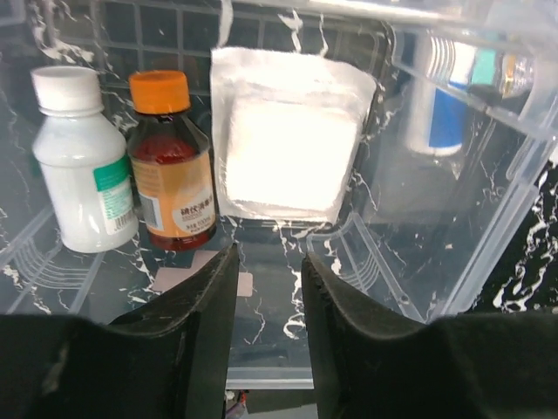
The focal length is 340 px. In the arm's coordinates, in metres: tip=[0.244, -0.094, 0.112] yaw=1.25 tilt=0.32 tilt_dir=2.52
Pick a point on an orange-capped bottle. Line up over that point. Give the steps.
Orange-capped bottle: pixel (167, 146)
Where the gripper would land: (258, 173)
Offset right in the image ≈ -0.048 m
Offset up in the image ≈ 0.030 m
Image right, in the arm's axes = (cos(yaw), sin(yaw)) = (cos(1.25), sin(1.25)) = (0.315, 0.949)
Image up, in the arm's axes = (-sin(yaw), cos(yaw)) = (-0.949, 0.315)
Move = offset right × image right + offset up × image up = -0.048 × (0.315, 0.949) + 0.030 × (-0.949, 0.315) = (-0.044, -0.036) m
Target = tip + move = (0.244, -0.094) + (-0.044, -0.036) = (0.200, -0.130) m
Distance to move = √((-0.044)² + (-0.036)²) = 0.057 m
Lined up to begin with (within 0.02 m)? 0.057 ≥ 0.02, so no
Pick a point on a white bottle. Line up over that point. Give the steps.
White bottle: pixel (78, 148)
Where the gripper would land: (258, 173)
Offset right in the image ≈ -0.092 m
Offset up in the image ≈ 0.030 m
Image right, in the arm's axes = (cos(yaw), sin(yaw)) = (cos(1.25), sin(1.25)) = (0.315, 0.949)
Image up, in the arm's axes = (-sin(yaw), cos(yaw)) = (-0.949, 0.315)
Move = offset right × image right + offset up × image up = -0.092 × (0.315, 0.949) + 0.030 × (-0.949, 0.315) = (-0.057, -0.078) m
Target = tip + move = (0.244, -0.094) + (-0.057, -0.078) = (0.187, -0.172) m
Distance to move = √((-0.057)² + (-0.078)²) = 0.097 m
Lined up to begin with (within 0.02 m)? 0.097 ≥ 0.02, so no
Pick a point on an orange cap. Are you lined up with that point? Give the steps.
Orange cap: pixel (159, 92)
Where the gripper would land: (258, 173)
Offset right in the image ≈ -0.048 m
Offset up in the image ≈ 0.057 m
Image right, in the arm's axes = (cos(yaw), sin(yaw)) = (cos(1.25), sin(1.25)) = (0.315, 0.949)
Image up, in the arm's axes = (-sin(yaw), cos(yaw)) = (-0.949, 0.315)
Move = offset right × image right + offset up × image up = -0.048 × (0.315, 0.949) + 0.057 × (-0.949, 0.315) = (-0.069, -0.028) m
Target = tip + move = (0.244, -0.094) + (-0.069, -0.028) = (0.175, -0.122) m
Distance to move = √((-0.069)² + (-0.028)²) = 0.074 m
Lined up (within 0.02 m)? 0.074 ≥ 0.02, so no
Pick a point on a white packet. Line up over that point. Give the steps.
White packet: pixel (289, 111)
Where the gripper would land: (258, 173)
Offset right in the image ≈ 0.020 m
Offset up in the image ≈ 0.036 m
Image right, in the arm's axes = (cos(yaw), sin(yaw)) = (cos(1.25), sin(1.25)) = (0.315, 0.949)
Image up, in the arm's axes = (-sin(yaw), cos(yaw)) = (-0.949, 0.315)
Move = offset right × image right + offset up × image up = 0.020 × (0.315, 0.949) + 0.036 × (-0.949, 0.315) = (-0.028, 0.030) m
Target = tip + move = (0.244, -0.094) + (-0.028, 0.030) = (0.216, -0.064) m
Distance to move = √((-0.028)² + 0.030²) = 0.041 m
Lined up to begin with (within 0.02 m)? 0.041 ≥ 0.02, so no
